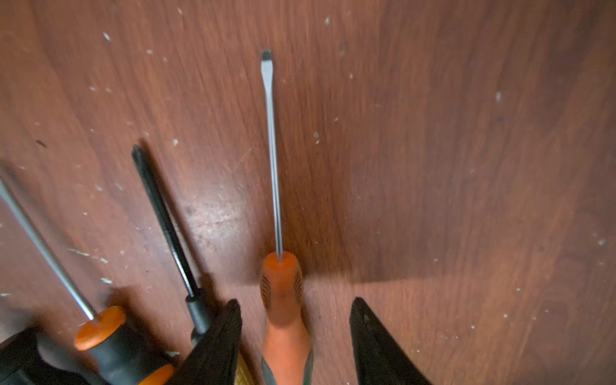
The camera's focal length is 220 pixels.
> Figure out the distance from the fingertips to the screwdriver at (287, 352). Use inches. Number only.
0.7
